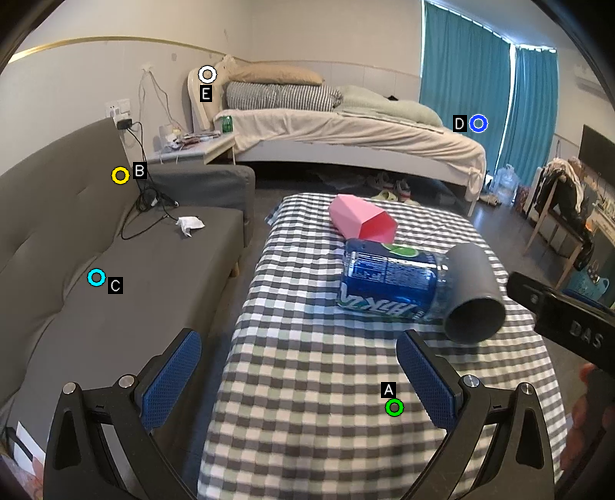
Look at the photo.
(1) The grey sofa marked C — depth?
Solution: Its depth is about 52.6 cm.
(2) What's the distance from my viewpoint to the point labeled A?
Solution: Looks like 15.8 cm.
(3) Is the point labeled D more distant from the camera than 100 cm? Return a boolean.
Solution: True
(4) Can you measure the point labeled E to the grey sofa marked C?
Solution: Approximately 156.4 cm.
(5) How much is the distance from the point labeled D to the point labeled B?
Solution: Looks like 389.4 cm.
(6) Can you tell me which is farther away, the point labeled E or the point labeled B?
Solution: My answer is the point labeled E.
